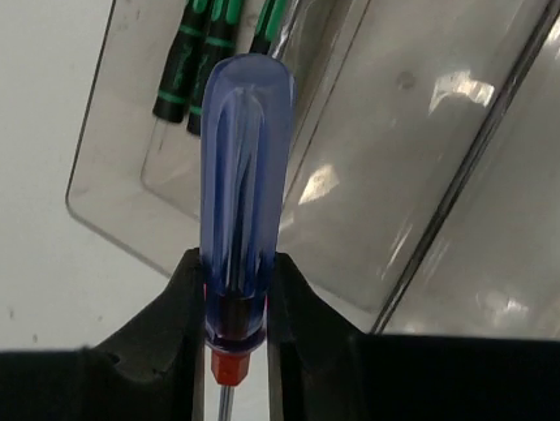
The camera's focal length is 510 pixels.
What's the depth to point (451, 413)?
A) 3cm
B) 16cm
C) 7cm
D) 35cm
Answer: A
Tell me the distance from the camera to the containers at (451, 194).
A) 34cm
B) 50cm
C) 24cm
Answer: C
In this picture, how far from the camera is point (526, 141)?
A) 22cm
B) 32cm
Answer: A
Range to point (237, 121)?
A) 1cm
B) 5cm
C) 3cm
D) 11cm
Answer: D
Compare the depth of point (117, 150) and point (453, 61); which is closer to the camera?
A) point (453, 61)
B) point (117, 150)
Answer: A
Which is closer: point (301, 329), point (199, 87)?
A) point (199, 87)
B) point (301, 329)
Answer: B
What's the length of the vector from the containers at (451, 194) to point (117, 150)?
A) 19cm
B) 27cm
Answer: A
